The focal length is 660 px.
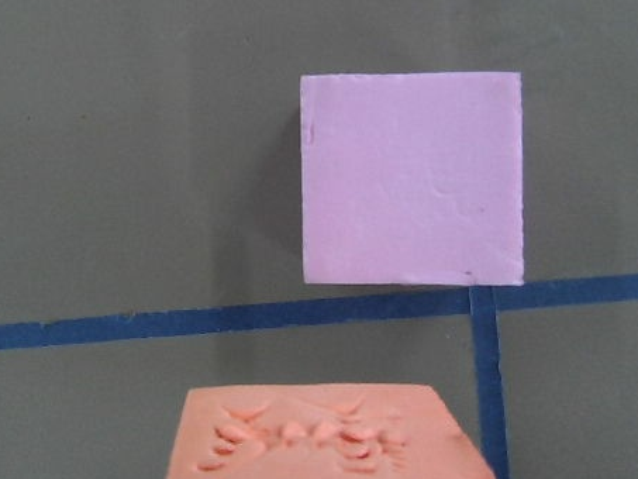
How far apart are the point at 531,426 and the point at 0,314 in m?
0.204

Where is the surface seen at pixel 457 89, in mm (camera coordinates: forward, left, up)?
(184, -38, 42)

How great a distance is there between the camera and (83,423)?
0.246 meters

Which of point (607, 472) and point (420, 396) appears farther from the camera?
point (607, 472)

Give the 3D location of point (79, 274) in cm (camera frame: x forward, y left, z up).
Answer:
(24.2, 9.0, -1.3)

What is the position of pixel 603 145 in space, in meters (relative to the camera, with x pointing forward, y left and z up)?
(0.247, -0.104, 0.035)

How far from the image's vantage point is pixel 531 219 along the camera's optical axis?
0.812 ft

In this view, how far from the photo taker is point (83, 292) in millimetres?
243

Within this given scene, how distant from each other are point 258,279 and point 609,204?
13.2cm

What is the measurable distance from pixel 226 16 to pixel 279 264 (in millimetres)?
94

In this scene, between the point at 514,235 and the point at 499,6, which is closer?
the point at 514,235

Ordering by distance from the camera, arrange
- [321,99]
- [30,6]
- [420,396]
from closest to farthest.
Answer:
[420,396], [321,99], [30,6]

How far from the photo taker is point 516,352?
0.822ft

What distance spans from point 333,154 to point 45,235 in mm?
123

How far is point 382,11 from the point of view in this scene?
0.788 feet

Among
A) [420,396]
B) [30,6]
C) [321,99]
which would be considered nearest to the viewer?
[420,396]

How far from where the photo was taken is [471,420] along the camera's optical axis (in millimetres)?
252

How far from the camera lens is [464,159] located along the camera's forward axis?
186 mm

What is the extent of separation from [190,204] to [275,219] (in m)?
0.032

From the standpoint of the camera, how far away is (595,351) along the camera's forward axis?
251mm

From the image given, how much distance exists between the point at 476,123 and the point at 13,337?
18.3 cm

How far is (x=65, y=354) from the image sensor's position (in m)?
0.244

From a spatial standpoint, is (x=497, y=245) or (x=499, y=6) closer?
(x=497, y=245)
